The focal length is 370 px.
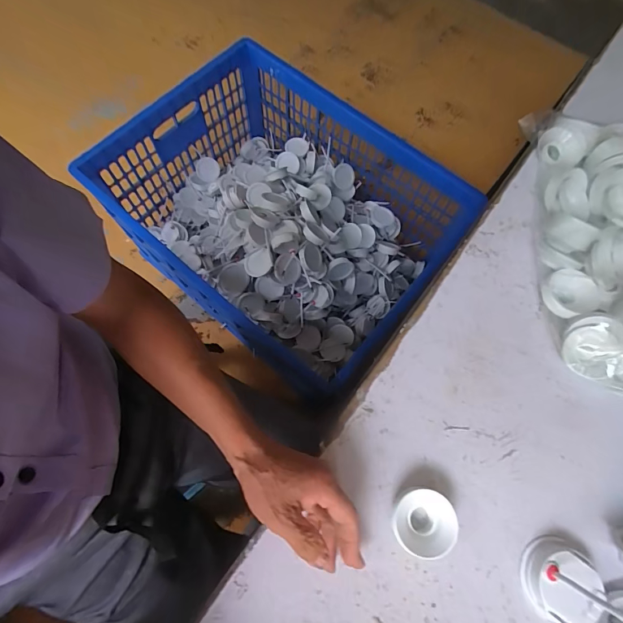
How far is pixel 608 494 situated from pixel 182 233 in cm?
114.6

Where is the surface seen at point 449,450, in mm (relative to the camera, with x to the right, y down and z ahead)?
(146, 148, 393)

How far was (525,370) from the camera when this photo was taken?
42.7 centimetres

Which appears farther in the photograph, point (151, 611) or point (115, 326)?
point (151, 611)

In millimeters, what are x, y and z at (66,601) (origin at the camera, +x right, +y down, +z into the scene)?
(-303, 360, 460)

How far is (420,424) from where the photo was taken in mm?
403

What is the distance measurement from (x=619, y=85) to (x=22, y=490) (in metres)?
1.028

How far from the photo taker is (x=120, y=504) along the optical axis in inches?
17.51

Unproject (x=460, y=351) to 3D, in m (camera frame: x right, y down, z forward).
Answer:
(0.173, 0.046, 0.432)

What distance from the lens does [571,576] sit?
1.106ft

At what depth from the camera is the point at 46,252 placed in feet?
0.856

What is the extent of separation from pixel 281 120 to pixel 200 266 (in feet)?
1.936

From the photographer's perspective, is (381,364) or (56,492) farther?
(381,364)

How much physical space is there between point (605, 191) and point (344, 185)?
75.8 centimetres

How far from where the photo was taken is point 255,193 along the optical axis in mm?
993

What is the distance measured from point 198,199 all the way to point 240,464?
1052 millimetres

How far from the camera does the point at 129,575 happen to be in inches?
19.14

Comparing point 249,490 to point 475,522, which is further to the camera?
point 475,522

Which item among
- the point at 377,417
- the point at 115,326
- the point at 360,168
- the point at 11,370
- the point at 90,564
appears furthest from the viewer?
the point at 360,168

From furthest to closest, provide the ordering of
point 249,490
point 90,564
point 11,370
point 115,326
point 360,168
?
point 360,168 > point 90,564 > point 115,326 > point 249,490 > point 11,370

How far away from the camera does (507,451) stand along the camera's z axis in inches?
15.66

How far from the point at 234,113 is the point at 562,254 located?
3.678 ft

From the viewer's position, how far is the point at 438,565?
36.0 cm
